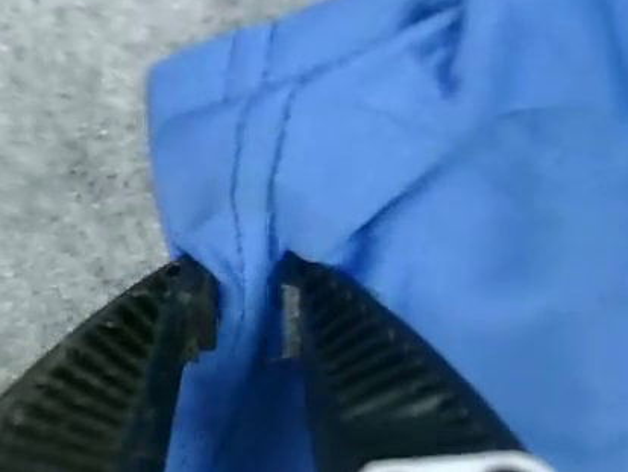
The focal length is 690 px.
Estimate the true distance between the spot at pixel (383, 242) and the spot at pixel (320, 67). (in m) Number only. 0.030
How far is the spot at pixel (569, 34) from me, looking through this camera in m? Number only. 0.096
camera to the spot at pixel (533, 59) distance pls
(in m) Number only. 0.098
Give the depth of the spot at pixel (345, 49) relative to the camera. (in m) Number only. 0.100
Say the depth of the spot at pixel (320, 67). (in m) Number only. 0.101
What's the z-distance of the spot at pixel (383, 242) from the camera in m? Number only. 0.113
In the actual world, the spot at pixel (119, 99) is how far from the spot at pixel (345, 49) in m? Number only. 0.036
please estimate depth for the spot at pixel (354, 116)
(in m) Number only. 0.103
